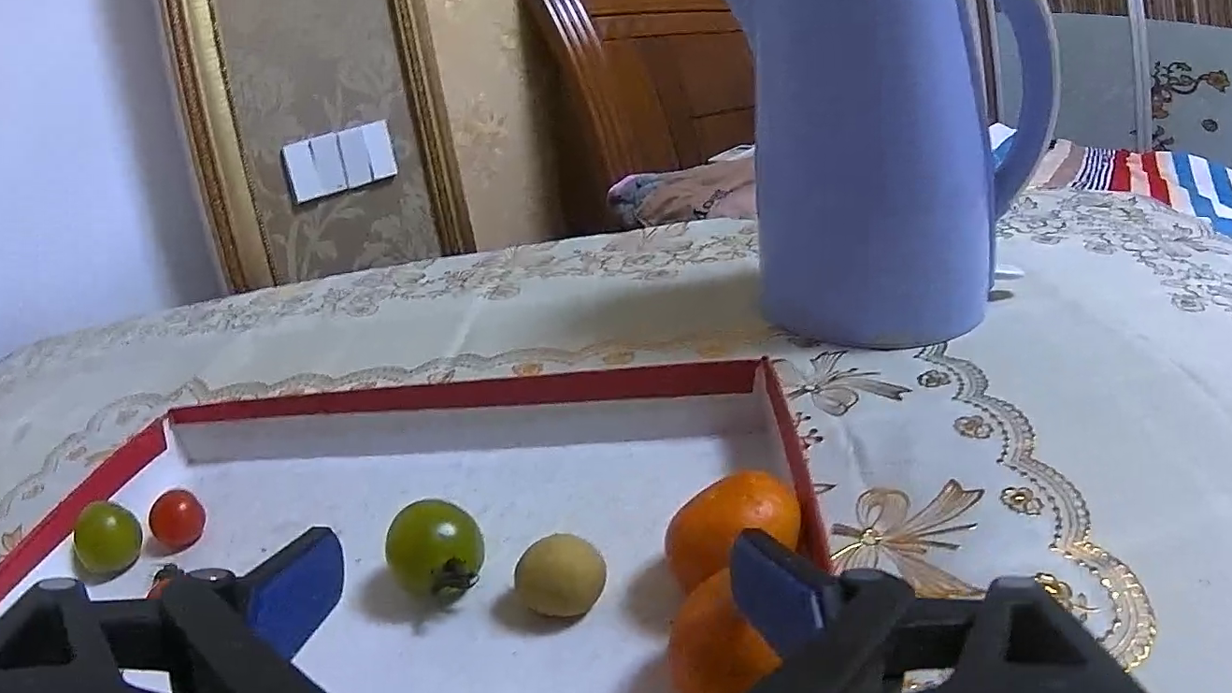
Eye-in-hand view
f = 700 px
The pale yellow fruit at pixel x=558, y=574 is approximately 2.8 centimeters in width.
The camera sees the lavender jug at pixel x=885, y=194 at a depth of 32.4 centimeters.
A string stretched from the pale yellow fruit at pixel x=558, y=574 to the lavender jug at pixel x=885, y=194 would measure 26.0 centimeters.
